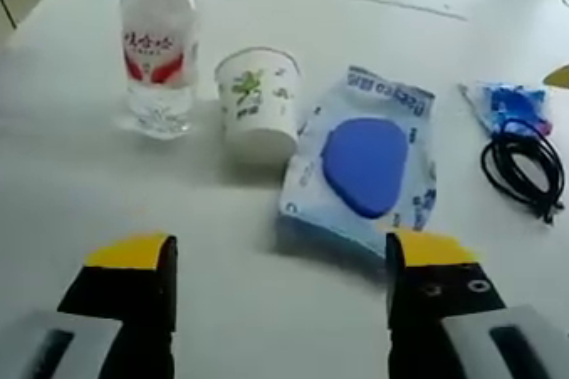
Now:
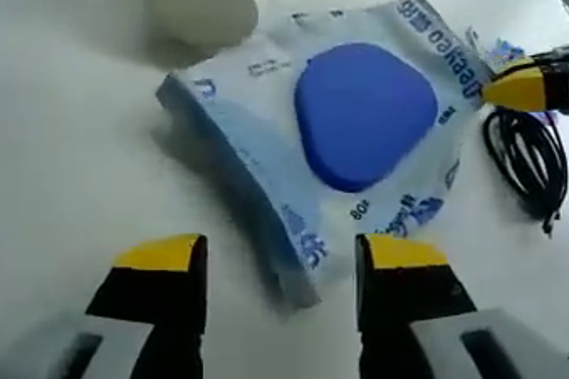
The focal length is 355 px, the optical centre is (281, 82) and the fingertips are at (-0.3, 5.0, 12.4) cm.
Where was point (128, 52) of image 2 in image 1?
[221, 179]
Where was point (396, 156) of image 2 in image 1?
[398, 181]
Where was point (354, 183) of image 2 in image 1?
[383, 211]
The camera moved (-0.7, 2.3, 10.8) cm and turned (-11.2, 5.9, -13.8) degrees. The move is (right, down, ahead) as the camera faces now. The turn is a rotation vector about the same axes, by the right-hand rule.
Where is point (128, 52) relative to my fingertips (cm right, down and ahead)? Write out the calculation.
Same point in image 1: (221, 179)
Lens distortion: too large to triangulate
Estimated depth ≈ 15.5 cm
Right of the camera ≈ -7.2 cm
Down from the camera ≈ -1.4 cm
From the fingertips = (right, down, depth) - fingertips = (-7.2, -1.4, 15.5) - (-0.3, 5.0, 12.4) = (-6.9, -6.4, 3.1) cm
Is that point where the fingertips would close? no
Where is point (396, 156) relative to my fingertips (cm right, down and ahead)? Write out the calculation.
Same point in image 1: (398, 181)
Lens distortion: too large to triangulate
Estimated depth ≈ 17.3 cm
Right of the camera ≈ 5.9 cm
Down from the camera ≈ 3.8 cm
From the fingertips = (right, down, depth) - fingertips = (5.9, 3.8, 17.3) - (-0.3, 5.0, 12.4) = (6.2, -1.2, 4.9) cm
Is that point where the fingertips would close? no
